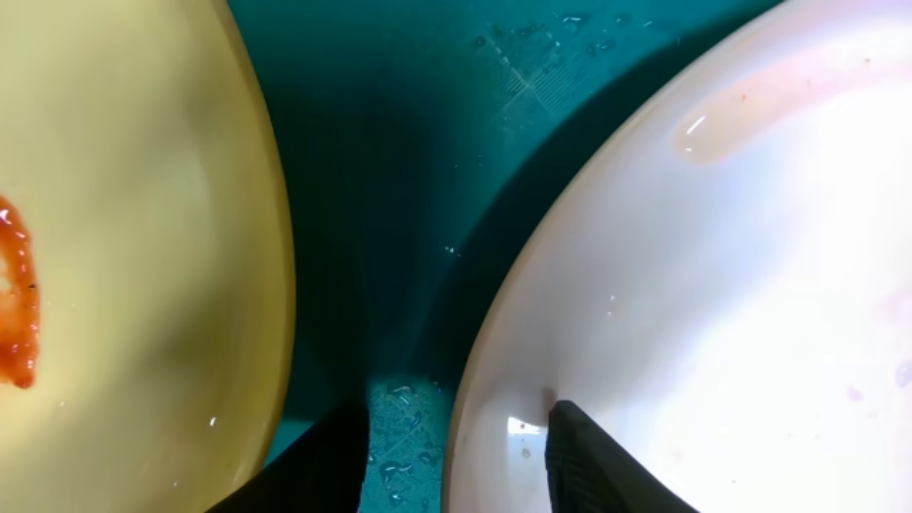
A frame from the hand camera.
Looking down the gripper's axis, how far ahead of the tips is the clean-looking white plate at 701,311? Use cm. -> 1.5 centimetres
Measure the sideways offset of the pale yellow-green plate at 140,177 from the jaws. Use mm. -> 53 millimetres to the left
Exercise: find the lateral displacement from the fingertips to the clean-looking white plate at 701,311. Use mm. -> 54 millimetres to the right
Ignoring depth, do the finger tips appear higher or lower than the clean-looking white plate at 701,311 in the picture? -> lower
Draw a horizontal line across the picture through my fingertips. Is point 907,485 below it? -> yes
